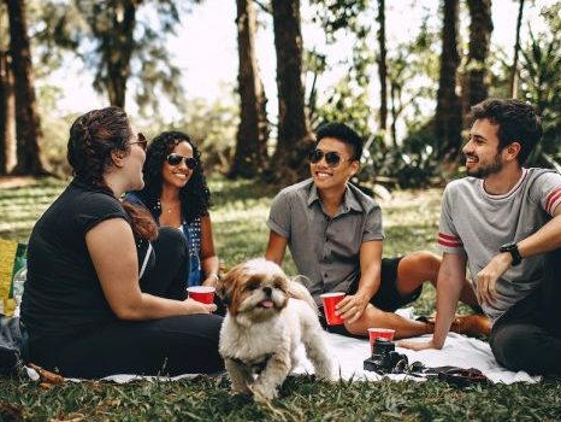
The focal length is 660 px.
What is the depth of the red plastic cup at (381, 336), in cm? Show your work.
Edges: (368, 335), (394, 335)
Actual size ≈ 16.6 cm
Size in the image = 394 - 368 = 26 px
Distance from the camera = focal length * actual size / size in the image = 660 * 16.6 / 26 = 421.4 cm
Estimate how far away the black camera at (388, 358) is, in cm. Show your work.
Edges: (363, 361), (408, 361)
Actual size ≈ 27.0 cm
Size in the image = 408 - 363 = 45 px
Distance from the camera = focal length * actual size / size in the image = 660 * 27.0 / 45 = 396.0 cm
